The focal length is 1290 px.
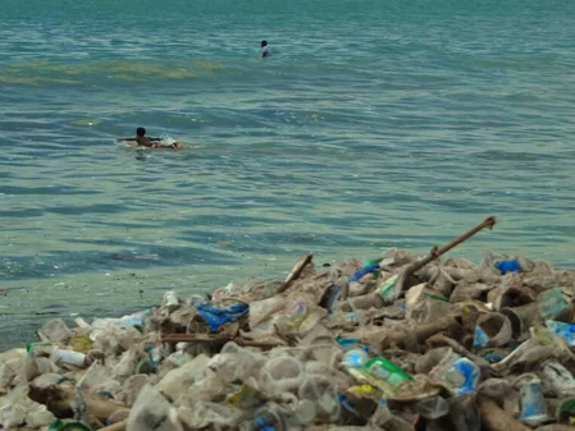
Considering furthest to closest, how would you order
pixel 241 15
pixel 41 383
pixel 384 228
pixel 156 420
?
1. pixel 241 15
2. pixel 384 228
3. pixel 41 383
4. pixel 156 420

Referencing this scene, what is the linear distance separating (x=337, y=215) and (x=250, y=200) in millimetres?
1389

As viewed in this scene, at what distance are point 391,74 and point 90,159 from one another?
15307 millimetres

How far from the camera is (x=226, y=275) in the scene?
10.0 metres

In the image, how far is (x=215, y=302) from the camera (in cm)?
556

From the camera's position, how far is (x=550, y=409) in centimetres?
445

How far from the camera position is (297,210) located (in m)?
13.6

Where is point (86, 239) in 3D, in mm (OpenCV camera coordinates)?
(-1810, 219, 11574)

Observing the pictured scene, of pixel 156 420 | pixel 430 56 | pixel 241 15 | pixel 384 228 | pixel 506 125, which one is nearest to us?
pixel 156 420

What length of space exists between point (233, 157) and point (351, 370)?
13.5 meters

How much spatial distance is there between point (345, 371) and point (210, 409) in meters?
0.51

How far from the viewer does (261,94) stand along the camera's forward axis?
87.1ft

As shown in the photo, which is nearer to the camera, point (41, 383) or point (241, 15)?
point (41, 383)

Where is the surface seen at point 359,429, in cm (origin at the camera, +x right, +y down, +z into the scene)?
(23, 69, 420)

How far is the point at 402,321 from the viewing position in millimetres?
5010

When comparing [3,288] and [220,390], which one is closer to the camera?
[220,390]

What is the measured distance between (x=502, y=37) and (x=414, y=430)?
46.3 meters

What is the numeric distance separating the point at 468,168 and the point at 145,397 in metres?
13.2

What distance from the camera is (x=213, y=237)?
39.0 ft

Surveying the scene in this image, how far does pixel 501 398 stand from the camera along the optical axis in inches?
174

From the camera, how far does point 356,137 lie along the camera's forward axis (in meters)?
20.3

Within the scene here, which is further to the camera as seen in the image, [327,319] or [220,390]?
[327,319]

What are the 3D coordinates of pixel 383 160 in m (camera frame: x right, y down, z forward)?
(1.33, -0.76, 17.87)
